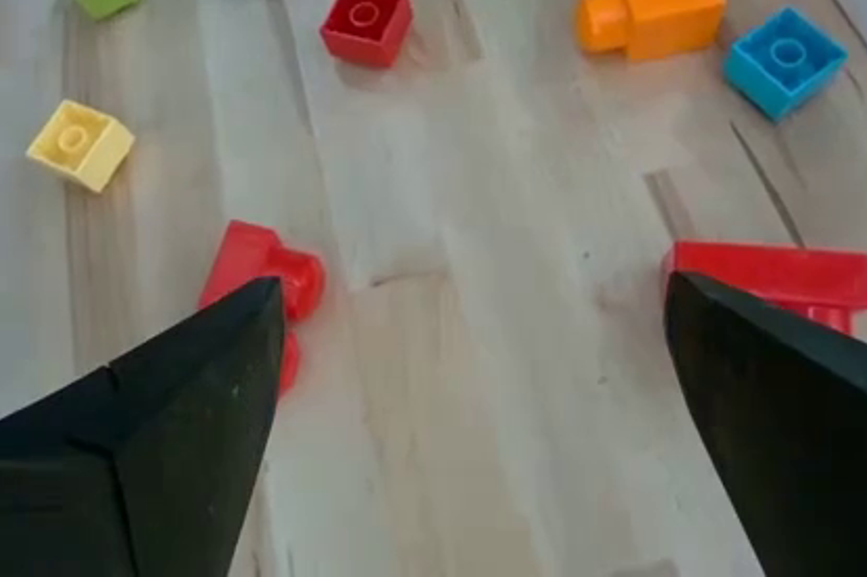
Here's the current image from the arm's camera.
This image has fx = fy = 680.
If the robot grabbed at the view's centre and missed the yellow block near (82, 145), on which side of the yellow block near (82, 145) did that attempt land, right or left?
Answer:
right
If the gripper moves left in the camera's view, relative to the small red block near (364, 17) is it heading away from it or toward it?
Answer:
toward it
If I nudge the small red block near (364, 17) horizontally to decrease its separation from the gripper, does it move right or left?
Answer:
right
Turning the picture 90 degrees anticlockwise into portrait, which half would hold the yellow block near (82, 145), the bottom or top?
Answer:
bottom
